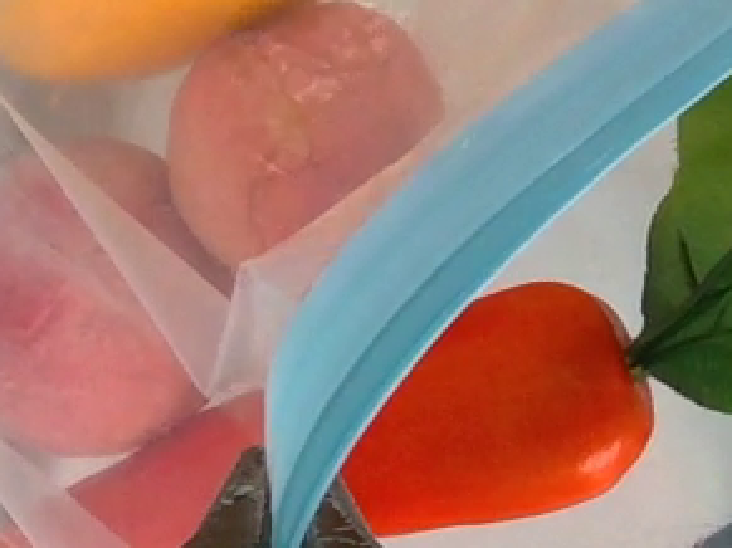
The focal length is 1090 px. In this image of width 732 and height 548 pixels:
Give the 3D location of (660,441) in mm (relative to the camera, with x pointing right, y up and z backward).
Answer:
(114, -66, -426)

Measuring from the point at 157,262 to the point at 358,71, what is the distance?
0.060 m

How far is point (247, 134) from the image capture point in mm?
228

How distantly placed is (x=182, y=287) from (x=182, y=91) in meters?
0.042

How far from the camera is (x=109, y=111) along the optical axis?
0.244 m

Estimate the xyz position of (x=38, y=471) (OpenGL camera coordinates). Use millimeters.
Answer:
(-79, -48, -255)

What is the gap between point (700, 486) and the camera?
0.442 metres

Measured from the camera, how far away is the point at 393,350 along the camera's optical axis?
0.105m

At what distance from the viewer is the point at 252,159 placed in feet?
0.749

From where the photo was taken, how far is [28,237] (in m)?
0.249

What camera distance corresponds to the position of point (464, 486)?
7.22 inches

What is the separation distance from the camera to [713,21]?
11.8 centimetres

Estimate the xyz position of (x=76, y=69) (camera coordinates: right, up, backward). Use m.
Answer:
(-0.064, 0.045, -0.237)

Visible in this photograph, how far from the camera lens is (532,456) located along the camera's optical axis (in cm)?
17.9
